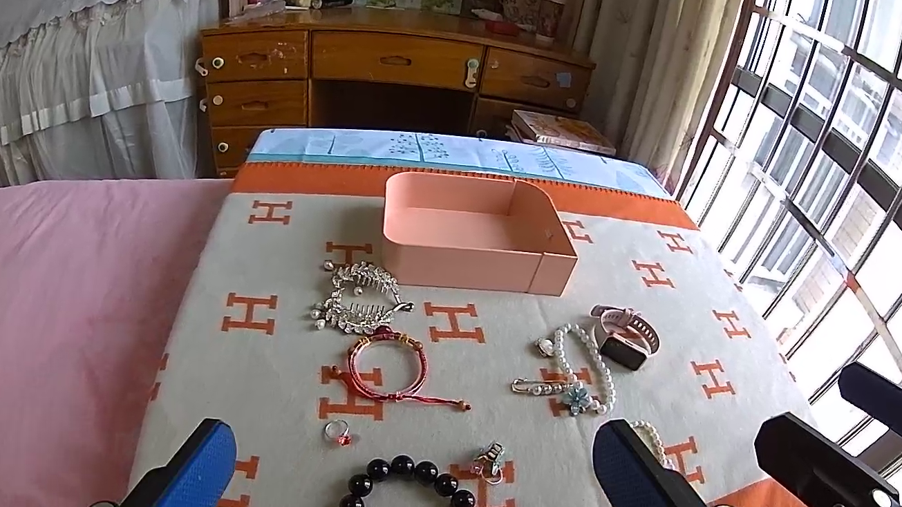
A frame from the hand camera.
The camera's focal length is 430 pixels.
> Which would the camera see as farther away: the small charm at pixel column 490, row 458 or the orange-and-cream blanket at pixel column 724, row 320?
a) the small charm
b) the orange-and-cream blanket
b
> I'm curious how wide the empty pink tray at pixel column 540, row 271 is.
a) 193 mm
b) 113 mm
a
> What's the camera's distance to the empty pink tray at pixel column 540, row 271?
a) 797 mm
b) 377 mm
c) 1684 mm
b
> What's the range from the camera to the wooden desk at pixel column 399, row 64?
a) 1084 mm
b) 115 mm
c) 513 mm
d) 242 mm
a
